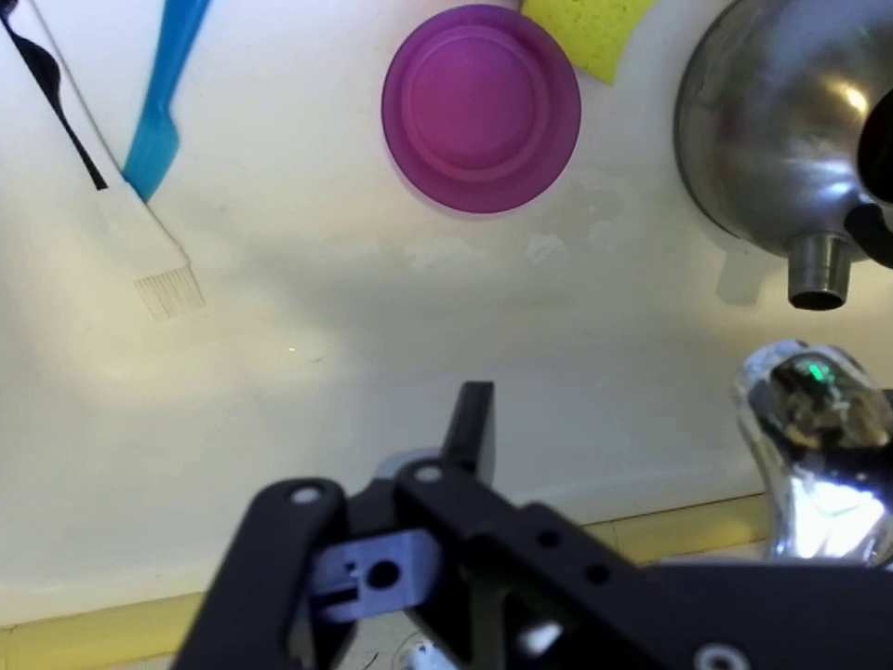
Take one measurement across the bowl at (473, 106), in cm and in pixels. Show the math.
Physical span ≈ 12.2 cm
Opposite edges: (381, 109), (580, 109)
Span in pixels = 580 − 381 = 199 px
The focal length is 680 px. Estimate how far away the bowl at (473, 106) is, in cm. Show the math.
Distance from the camera = focal length × physical span ÷ span in pixels = 680 × 12.2 ÷ 199 = 41.7 cm
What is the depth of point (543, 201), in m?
0.480
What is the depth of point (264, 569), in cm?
9.1
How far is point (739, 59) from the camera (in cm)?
41.9
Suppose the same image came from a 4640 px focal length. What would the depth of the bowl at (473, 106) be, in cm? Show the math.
Distance from the camera = focal length × physical span ÷ span in pixels = 4640 × 12.2 ÷ 199 = 284.5 cm
